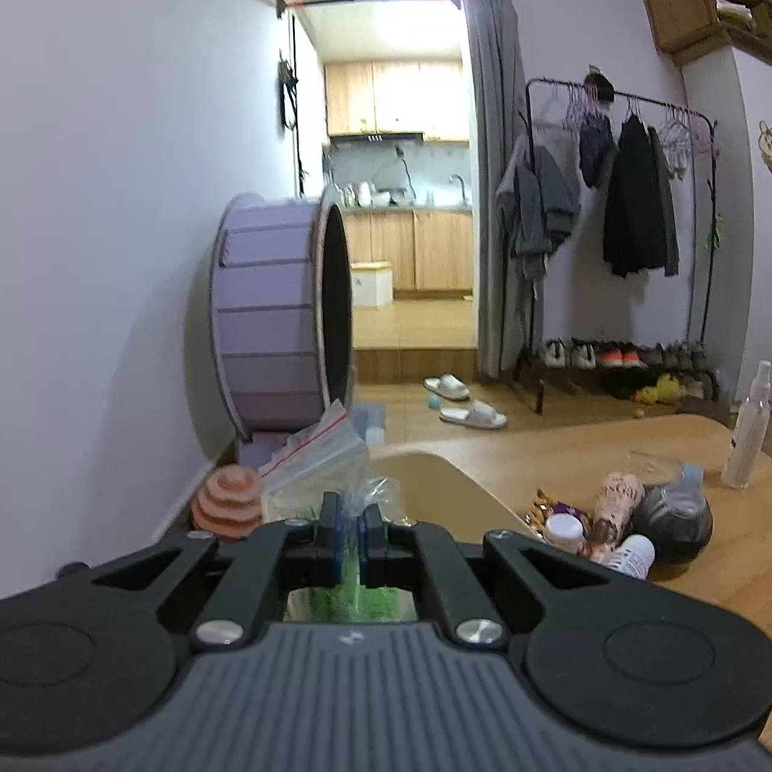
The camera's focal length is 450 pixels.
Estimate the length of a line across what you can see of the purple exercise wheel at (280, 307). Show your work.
Physical size ≈ 63.2 cm
Opposite edges: (277, 202), (285, 433)
Size in pixels = √((285 - 277)² + (433 - 202)²) = 231 px
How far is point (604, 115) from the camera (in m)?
1.298
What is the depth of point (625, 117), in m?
1.479
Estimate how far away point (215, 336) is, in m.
1.057
